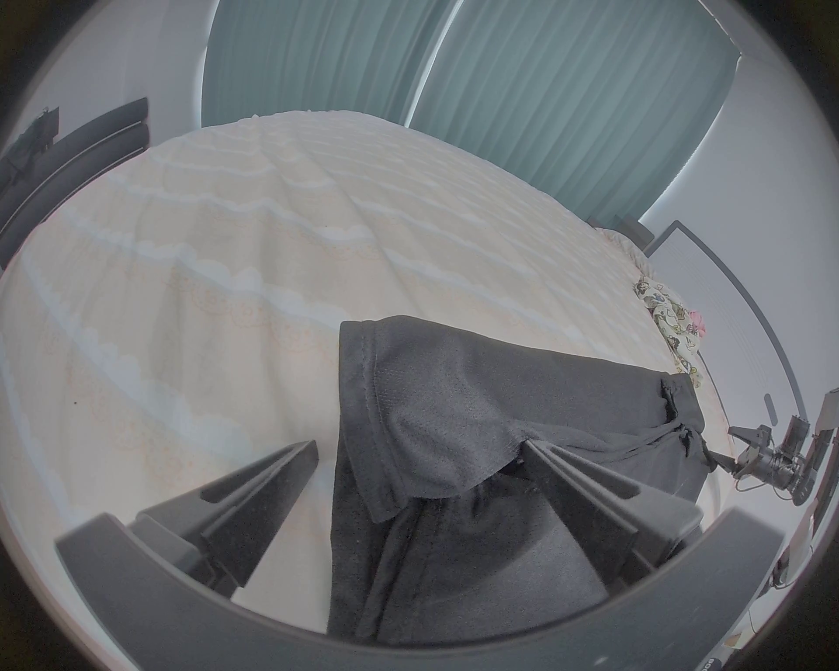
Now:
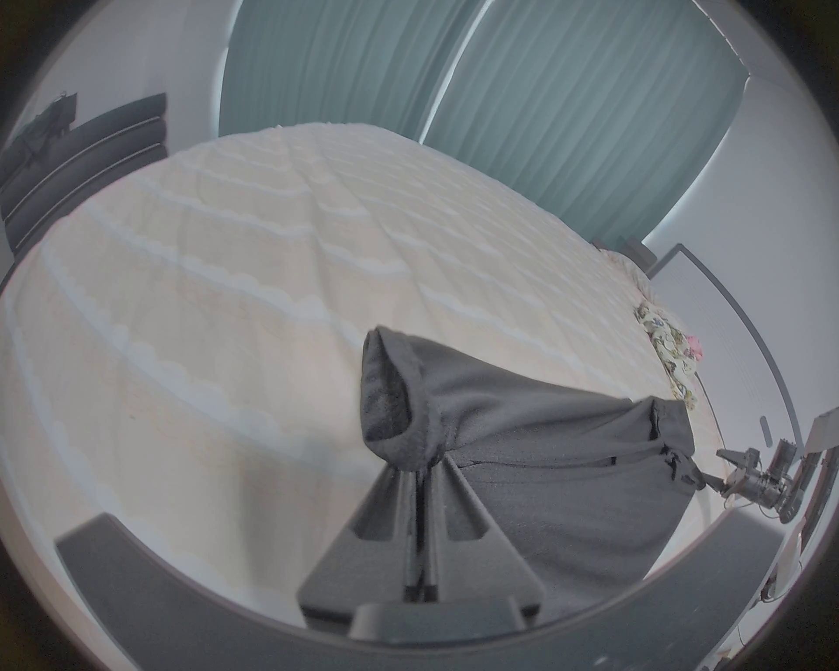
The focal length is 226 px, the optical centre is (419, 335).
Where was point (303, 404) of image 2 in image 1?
[235, 385]
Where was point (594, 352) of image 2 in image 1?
[595, 325]
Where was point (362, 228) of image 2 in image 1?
[327, 198]
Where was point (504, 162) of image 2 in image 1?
[492, 144]
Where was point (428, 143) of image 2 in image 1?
[413, 127]
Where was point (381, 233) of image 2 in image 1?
[347, 202]
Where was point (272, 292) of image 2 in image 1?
[219, 266]
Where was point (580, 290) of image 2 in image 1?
[576, 263]
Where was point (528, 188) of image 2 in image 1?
[519, 169]
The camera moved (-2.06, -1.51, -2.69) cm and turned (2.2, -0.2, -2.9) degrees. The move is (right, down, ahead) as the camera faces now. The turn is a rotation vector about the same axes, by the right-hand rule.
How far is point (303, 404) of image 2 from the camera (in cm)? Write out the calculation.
In image 1: (235, 385)
Lens distortion: too large to triangulate
Depth ≈ 10.8 cm
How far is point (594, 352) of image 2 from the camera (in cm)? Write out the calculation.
In image 1: (595, 325)
Lens distortion: too large to triangulate
Depth ≈ 27.0 cm
